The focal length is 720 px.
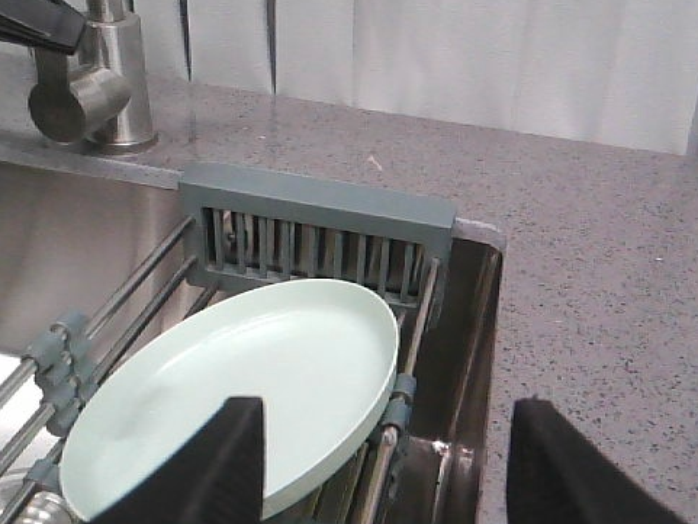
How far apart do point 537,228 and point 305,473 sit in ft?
0.837

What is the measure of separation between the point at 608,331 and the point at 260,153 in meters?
0.295

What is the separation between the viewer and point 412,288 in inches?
19.79

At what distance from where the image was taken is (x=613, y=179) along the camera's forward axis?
55.1cm

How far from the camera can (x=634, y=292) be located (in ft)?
1.379

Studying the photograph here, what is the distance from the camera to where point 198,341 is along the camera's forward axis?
448mm

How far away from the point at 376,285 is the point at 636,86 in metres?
0.276

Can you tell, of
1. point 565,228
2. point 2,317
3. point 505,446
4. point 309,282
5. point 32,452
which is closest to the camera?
point 505,446

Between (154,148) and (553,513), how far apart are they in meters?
0.503

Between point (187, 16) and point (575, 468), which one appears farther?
point (187, 16)

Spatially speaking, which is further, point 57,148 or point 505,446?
point 57,148

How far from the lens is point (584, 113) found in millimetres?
605

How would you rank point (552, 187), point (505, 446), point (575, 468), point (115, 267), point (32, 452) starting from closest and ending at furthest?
point (575, 468) → point (505, 446) → point (32, 452) → point (552, 187) → point (115, 267)

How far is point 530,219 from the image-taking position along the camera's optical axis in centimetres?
48.9

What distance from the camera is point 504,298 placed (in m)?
0.408

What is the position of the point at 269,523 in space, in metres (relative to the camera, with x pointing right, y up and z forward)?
(-0.039, -0.130, 0.362)

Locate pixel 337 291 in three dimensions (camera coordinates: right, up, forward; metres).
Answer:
(-0.006, -0.017, 0.424)

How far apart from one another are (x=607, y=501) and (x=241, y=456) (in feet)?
0.159

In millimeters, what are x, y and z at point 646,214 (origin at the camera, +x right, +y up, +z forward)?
(212, 34, 505)

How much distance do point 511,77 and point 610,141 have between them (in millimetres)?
101

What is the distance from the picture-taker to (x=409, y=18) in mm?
604

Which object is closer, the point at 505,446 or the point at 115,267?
the point at 505,446

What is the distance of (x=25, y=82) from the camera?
0.657m
